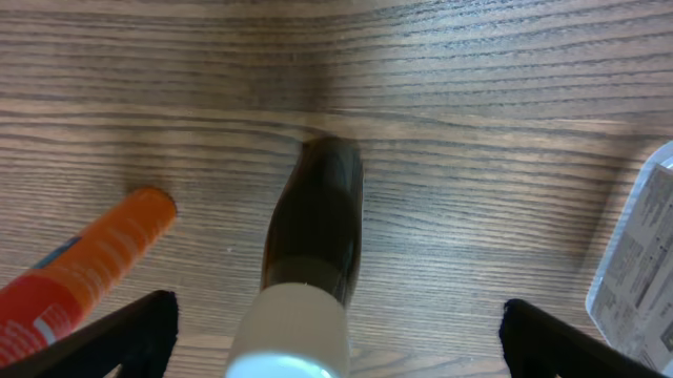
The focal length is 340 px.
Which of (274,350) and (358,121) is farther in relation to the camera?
(358,121)

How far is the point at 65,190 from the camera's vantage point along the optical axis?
19.2 cm

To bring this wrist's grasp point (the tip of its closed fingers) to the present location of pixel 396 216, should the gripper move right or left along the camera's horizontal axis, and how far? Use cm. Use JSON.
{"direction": "right", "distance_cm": 3.2}

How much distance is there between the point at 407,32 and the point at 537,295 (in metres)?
0.16

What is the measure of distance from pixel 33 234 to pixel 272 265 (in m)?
0.20

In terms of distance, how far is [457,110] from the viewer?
15.4 cm

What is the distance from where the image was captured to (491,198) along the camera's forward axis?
0.566 ft

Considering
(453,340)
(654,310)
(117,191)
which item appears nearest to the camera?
(654,310)

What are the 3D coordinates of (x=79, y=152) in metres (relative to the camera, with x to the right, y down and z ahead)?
(-0.138, -0.020, 0.181)

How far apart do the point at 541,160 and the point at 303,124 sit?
0.375ft

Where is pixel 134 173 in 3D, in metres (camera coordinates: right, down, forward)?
(-0.110, -0.009, 0.183)

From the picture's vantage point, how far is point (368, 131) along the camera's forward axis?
0.532 ft

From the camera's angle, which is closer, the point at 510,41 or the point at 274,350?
the point at 274,350

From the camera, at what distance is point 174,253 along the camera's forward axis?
8.12 inches

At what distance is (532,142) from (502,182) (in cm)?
2.3

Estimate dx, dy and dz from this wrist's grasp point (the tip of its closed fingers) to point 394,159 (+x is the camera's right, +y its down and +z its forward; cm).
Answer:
(2.9, -4.9, 7.2)

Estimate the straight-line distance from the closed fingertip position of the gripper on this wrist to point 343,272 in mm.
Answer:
11

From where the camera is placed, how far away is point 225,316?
227mm

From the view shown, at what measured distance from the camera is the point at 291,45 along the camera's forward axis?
0.15m

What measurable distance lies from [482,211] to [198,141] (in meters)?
0.15

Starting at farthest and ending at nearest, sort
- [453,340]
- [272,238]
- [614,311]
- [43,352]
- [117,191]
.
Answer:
[453,340], [117,191], [614,311], [272,238], [43,352]

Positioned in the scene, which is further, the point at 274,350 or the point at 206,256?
the point at 206,256

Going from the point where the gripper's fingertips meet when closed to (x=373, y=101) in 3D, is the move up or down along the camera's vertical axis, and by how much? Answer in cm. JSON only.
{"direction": "up", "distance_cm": 7.4}

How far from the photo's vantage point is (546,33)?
0.14 meters

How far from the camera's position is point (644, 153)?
156 millimetres

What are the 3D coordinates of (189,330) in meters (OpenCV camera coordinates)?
(-0.103, 0.098, 0.236)

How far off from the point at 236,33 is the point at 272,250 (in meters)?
0.10
